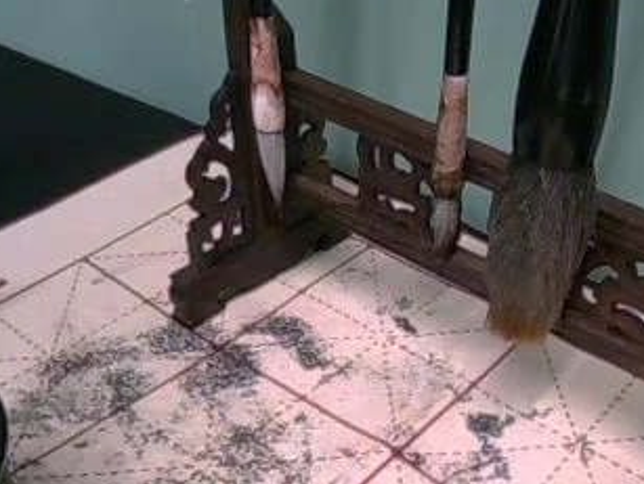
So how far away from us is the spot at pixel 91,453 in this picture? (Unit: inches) 12.2 inches
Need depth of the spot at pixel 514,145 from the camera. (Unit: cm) 23.1 centimeters
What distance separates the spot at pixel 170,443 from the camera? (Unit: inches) 12.3 inches
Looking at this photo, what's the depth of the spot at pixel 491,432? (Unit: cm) 30.8 centimeters
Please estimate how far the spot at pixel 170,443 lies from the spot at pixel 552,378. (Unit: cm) 15.4 centimeters
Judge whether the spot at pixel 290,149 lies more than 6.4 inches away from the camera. yes
